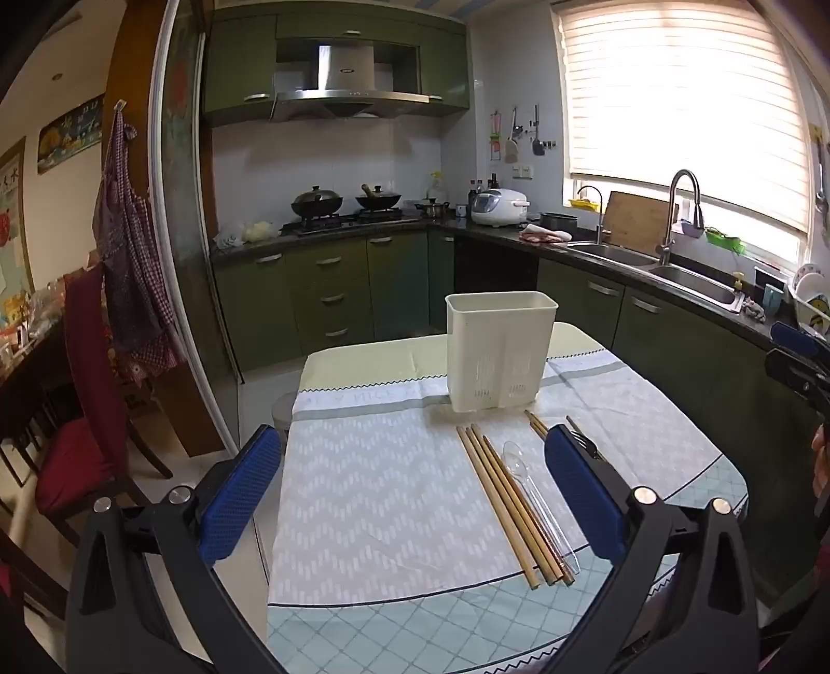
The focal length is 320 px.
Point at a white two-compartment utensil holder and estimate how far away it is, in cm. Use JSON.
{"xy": [497, 333], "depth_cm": 39.0}
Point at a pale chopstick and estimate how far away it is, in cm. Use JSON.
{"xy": [514, 539], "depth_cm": 26.3}
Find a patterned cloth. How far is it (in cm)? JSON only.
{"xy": [139, 310], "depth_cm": 80.5}
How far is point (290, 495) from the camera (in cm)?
31.9
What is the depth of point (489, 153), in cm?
192.5
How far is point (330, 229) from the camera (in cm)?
171.3
